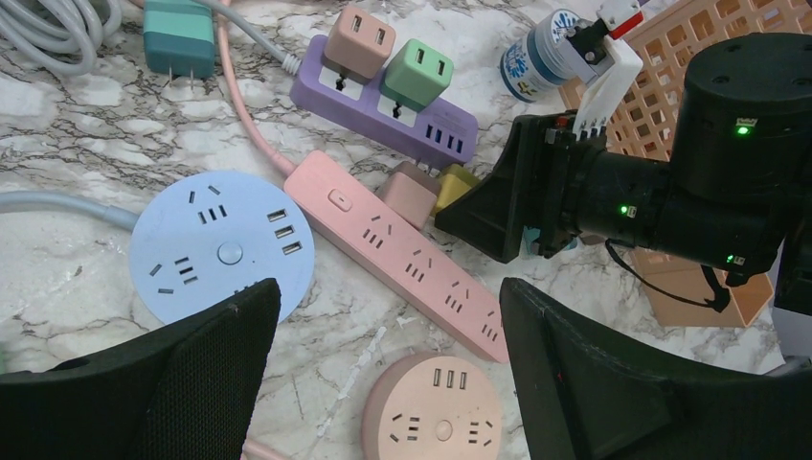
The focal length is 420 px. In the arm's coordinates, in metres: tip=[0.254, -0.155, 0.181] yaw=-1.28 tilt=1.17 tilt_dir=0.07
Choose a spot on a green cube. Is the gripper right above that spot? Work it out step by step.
Green cube: at (416, 81)
Going straight down, the gripper lands at: (295, 308)
Gap right in the picture ≈ 0.071 m
Gap up in the picture ≈ 0.168 m
Picture right, in the arm's axes = (cos(yaw), sin(yaw)) = (cos(-1.28), sin(-1.28)) = (0.287, -0.958)
Picture up, in the arm's axes = (-sin(yaw), cos(yaw)) = (0.958, 0.287)
Move = gap right × picture right + gap up × picture up = 0.071 × (0.287, -0.958) + 0.168 × (0.958, 0.287) = (0.181, -0.020) m
New position = tip + move = (0.254, -0.155) + (0.181, -0.020) = (0.435, -0.175) m
Distance to move = √(0.181² + (-0.020)²) = 0.182 m
Lined up (within 0.02 m)? 0.182 ≥ 0.02, so no
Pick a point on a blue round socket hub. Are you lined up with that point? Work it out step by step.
Blue round socket hub: at (221, 234)
Going straight down, the gripper lands at: (295, 308)
Gap right in the picture ≈ -0.049 m
Gap up in the picture ≈ 0.044 m
Picture right, in the arm's axes = (cos(yaw), sin(yaw)) = (cos(-1.28), sin(-1.28)) = (0.287, -0.958)
Picture up, in the arm's axes = (-sin(yaw), cos(yaw)) = (0.958, 0.287)
Move = gap right × picture right + gap up × picture up = -0.049 × (0.287, -0.958) + 0.044 × (0.958, 0.287) = (0.028, 0.060) m
New position = tip + move = (0.254, -0.155) + (0.028, 0.060) = (0.282, -0.095) m
Distance to move = √(0.028² + 0.060²) = 0.066 m
Lined up (within 0.02 m)? 0.066 ≥ 0.02, so no
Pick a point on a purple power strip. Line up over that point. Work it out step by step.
Purple power strip: at (438, 141)
Going straight down, the gripper lands at: (295, 308)
Gap right in the picture ≈ 0.112 m
Gap up in the picture ≈ 0.144 m
Picture right, in the arm's axes = (cos(yaw), sin(yaw)) = (cos(-1.28), sin(-1.28)) = (0.287, -0.958)
Picture up, in the arm's axes = (-sin(yaw), cos(yaw)) = (0.958, 0.287)
Move = gap right × picture right + gap up × picture up = 0.112 × (0.287, -0.958) + 0.144 × (0.958, 0.287) = (0.170, -0.066) m
New position = tip + move = (0.254, -0.155) + (0.170, -0.066) = (0.424, -0.221) m
Distance to move = √(0.170² + (-0.066)²) = 0.182 m
Lined up before the move (within 0.02 m)? 0.182 ≥ 0.02, so no
